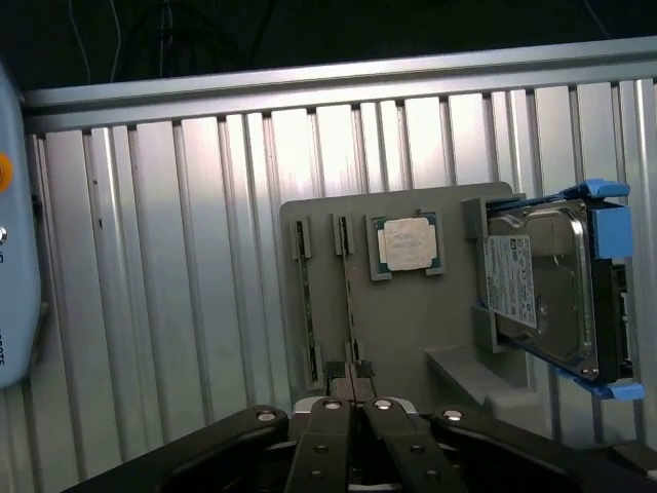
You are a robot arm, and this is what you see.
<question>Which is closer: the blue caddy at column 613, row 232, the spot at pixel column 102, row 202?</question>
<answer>The blue caddy at column 613, row 232.</answer>
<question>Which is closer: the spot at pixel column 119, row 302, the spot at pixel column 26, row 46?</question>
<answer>The spot at pixel column 119, row 302.</answer>
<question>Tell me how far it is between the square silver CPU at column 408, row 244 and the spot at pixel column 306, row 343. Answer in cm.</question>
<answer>12.2 cm.</answer>
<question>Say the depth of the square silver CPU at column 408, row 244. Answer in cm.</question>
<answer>34.3 cm.</answer>
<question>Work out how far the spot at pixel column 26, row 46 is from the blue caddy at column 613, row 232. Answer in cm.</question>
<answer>155.6 cm.</answer>
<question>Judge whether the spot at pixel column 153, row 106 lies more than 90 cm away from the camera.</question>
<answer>Nope.</answer>
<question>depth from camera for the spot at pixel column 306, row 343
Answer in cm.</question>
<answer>35.2 cm.</answer>
